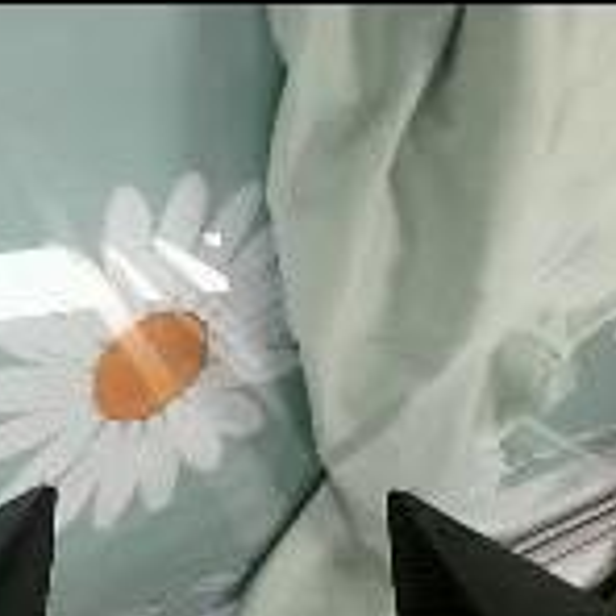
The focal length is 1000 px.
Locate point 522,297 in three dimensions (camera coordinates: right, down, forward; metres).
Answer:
(0.080, -0.004, 0.382)

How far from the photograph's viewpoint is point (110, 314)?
26.1 centimetres

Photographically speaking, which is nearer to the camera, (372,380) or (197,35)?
(197,35)

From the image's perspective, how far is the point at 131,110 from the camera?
0.768ft

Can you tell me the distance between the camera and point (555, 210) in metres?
0.37

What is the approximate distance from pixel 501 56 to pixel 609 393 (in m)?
0.26

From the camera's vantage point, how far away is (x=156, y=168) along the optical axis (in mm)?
247

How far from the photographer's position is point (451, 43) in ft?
0.95

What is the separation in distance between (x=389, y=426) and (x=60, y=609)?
12.9cm

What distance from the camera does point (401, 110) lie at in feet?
0.96

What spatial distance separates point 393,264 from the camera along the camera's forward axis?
329 mm

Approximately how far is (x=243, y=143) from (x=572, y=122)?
13.4cm

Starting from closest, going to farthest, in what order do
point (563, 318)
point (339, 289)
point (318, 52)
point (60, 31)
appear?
point (60, 31), point (318, 52), point (339, 289), point (563, 318)

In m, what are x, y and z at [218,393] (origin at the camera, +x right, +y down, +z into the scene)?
(-0.028, 0.026, 0.309)

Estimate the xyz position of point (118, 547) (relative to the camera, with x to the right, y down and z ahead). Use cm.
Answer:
(-6.1, 7.8, 31.8)

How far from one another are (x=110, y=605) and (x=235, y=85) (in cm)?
18.4

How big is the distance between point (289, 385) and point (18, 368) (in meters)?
0.10

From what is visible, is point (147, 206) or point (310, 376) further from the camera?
point (310, 376)

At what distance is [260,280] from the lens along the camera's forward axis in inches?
11.57

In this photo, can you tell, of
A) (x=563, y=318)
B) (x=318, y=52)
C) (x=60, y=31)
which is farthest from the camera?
(x=563, y=318)

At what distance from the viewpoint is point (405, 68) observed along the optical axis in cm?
28.2

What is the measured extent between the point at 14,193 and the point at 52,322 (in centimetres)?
3.9

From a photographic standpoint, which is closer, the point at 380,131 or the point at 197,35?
the point at 197,35
